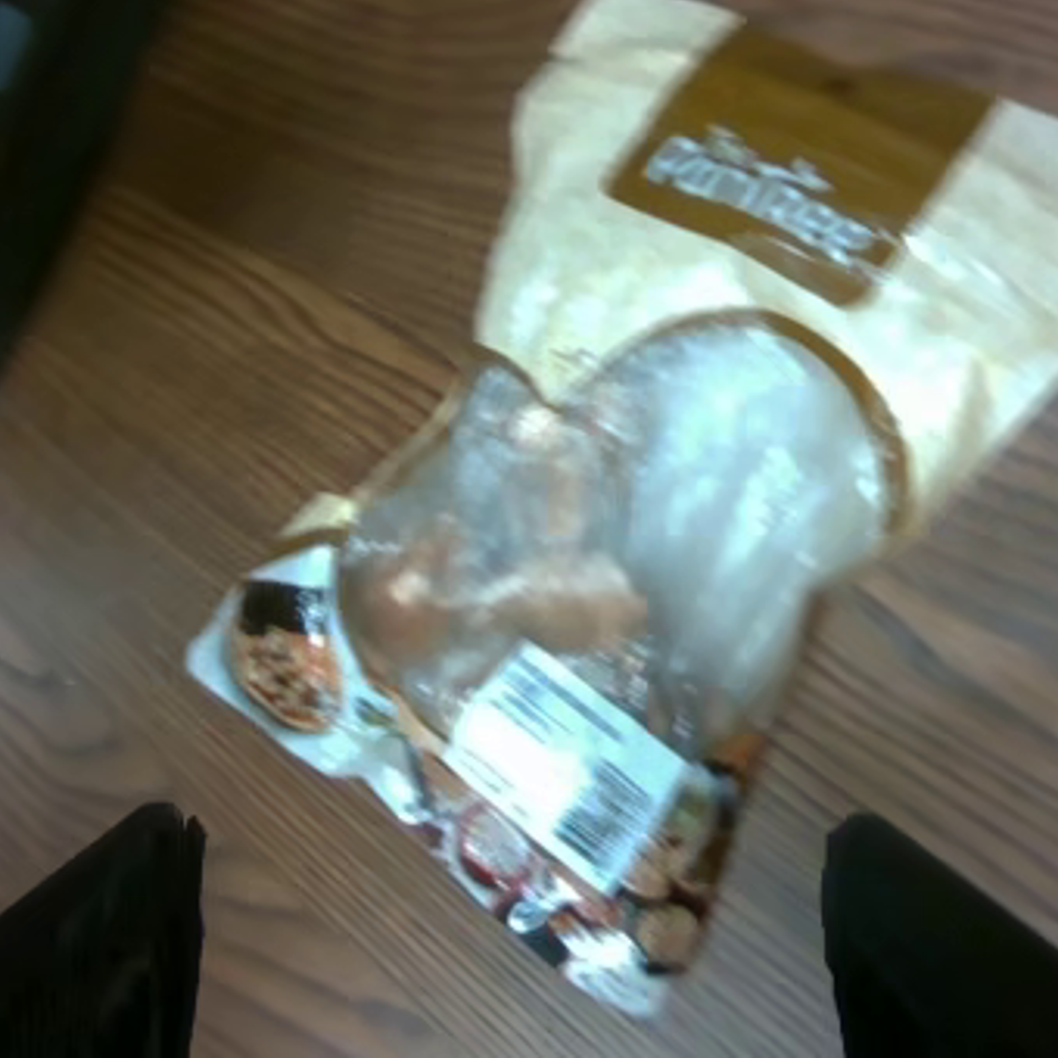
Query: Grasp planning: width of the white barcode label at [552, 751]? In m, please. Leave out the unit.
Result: 0.050
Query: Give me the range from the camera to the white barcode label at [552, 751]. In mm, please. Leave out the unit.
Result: 232
